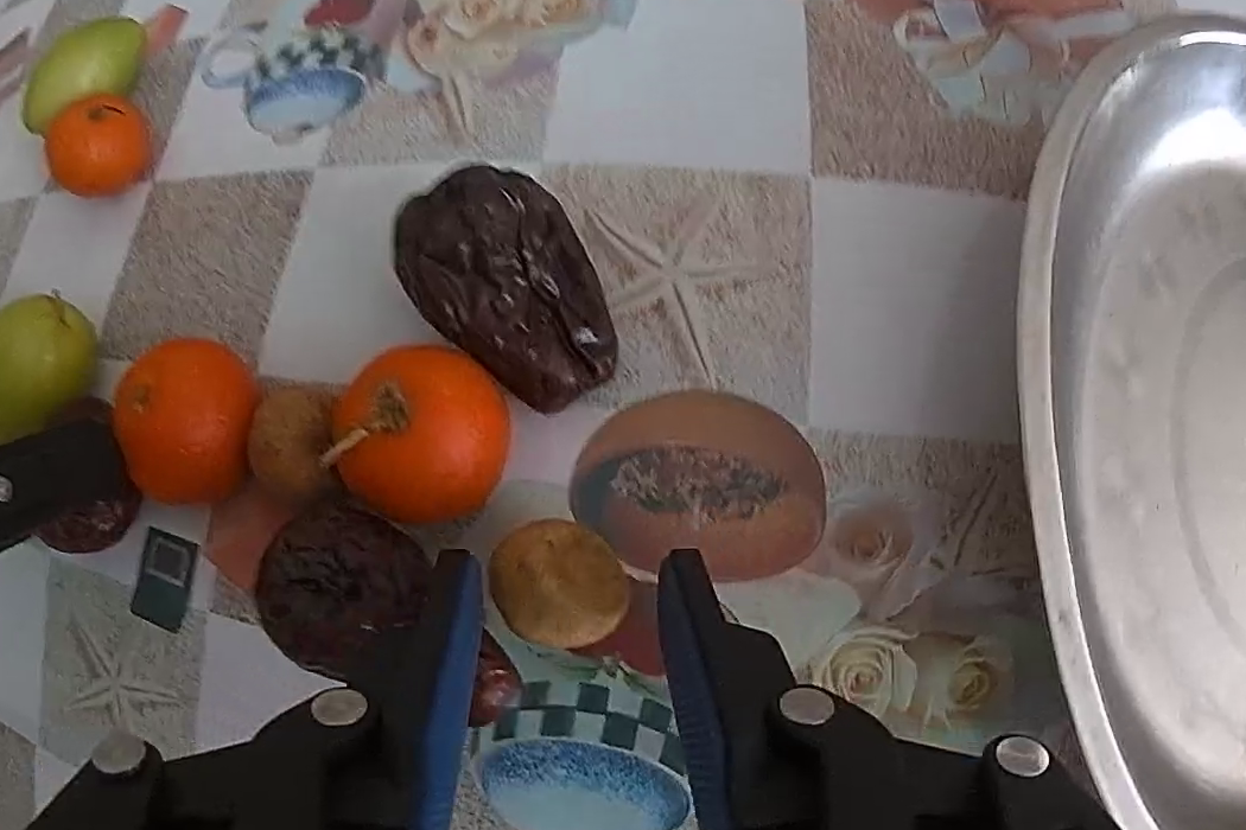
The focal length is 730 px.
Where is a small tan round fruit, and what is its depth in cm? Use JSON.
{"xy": [561, 588], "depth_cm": 12.4}
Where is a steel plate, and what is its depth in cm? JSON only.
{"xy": [1174, 455], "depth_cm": 12.3}
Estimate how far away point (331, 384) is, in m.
0.17
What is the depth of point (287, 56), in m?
0.20
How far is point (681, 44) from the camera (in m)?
0.17
